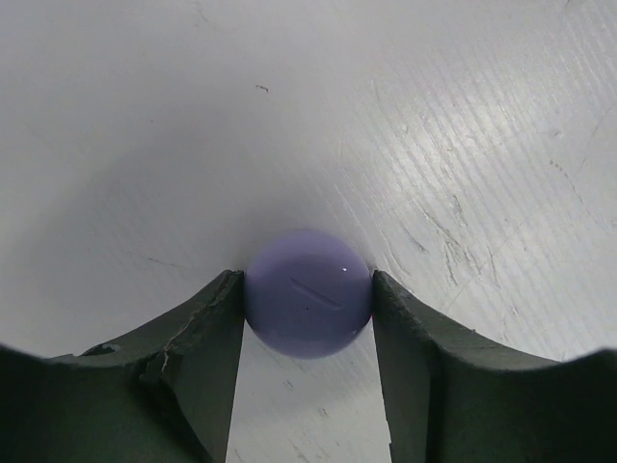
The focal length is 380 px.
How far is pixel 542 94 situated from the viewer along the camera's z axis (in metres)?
0.132

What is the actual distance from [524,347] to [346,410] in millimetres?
79

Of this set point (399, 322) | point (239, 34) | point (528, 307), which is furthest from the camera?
point (528, 307)

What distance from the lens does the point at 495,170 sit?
0.139 metres

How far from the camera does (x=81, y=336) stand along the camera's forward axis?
15.5 centimetres

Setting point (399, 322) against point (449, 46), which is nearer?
point (399, 322)

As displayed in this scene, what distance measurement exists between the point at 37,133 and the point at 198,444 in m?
0.123

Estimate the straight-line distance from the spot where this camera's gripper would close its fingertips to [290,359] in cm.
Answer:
3.5

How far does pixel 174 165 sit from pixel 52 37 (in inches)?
2.30

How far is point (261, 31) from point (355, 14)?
32mm

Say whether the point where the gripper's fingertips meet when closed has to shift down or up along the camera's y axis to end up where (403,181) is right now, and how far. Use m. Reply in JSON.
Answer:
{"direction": "up", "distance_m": 0.038}

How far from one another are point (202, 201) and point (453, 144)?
3.73 inches

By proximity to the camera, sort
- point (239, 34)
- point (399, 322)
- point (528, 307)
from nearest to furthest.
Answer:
1. point (399, 322)
2. point (239, 34)
3. point (528, 307)

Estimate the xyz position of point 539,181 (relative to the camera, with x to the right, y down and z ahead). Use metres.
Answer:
(0.086, -0.020, 0.140)

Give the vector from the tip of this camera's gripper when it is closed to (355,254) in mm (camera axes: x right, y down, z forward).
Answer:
(17, -11, -10)

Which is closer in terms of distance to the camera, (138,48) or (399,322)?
(399,322)

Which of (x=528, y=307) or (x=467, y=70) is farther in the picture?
(x=528, y=307)

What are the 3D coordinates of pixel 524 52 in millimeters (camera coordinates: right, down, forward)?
(75, -63, 129)

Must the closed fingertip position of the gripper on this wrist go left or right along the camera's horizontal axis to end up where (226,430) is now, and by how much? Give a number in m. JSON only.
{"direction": "left", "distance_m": 0.026}

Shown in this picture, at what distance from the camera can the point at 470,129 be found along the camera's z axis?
5.33 inches

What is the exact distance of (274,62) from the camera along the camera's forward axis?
13.1 cm

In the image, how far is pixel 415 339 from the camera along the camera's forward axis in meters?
0.085

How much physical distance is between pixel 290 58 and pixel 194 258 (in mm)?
82

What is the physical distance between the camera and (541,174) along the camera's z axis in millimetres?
139

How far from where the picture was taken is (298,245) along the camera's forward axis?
0.133 metres

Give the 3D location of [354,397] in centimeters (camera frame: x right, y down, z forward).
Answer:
(1.9, 7.0, 16.2)

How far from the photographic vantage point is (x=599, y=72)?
0.131 meters
